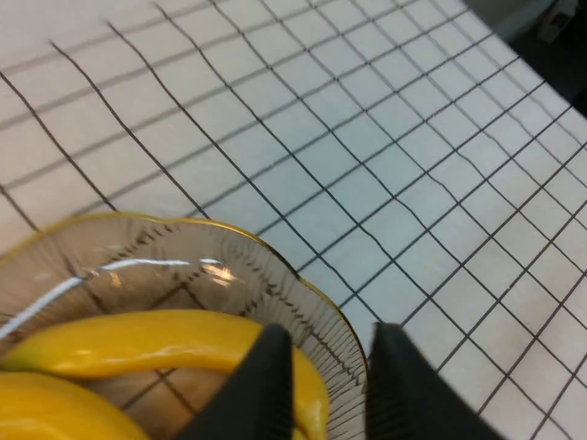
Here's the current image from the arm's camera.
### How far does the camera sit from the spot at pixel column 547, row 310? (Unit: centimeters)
I'd estimate 45.9 centimeters.

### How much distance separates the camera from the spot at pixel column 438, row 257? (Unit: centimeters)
45.8 centimeters or so.

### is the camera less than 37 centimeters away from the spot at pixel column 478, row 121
No

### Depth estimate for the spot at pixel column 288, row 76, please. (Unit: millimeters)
Its depth is about 521 millimeters.

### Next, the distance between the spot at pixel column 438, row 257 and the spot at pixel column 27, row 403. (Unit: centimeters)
Straight line: 31.7 centimeters.

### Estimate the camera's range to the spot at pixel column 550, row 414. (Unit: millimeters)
It's about 406 millimeters away.

